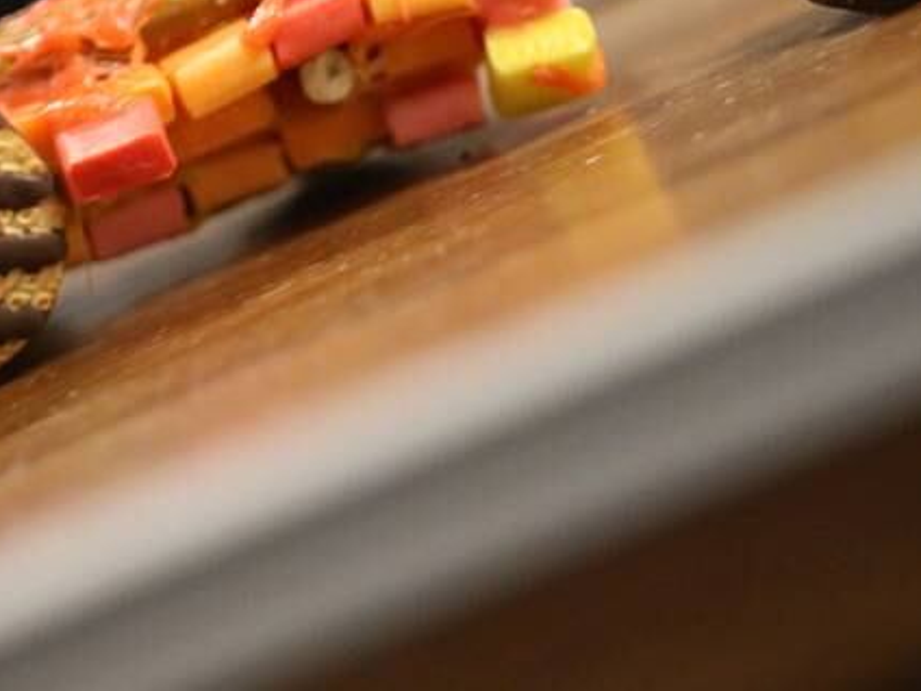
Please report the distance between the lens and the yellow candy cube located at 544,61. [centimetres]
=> About 63.4 centimetres.
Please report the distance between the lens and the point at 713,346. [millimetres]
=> About 408 millimetres.
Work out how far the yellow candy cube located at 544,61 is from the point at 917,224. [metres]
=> About 0.229 metres.
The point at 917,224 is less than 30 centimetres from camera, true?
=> No.
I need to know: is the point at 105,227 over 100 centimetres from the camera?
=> No.
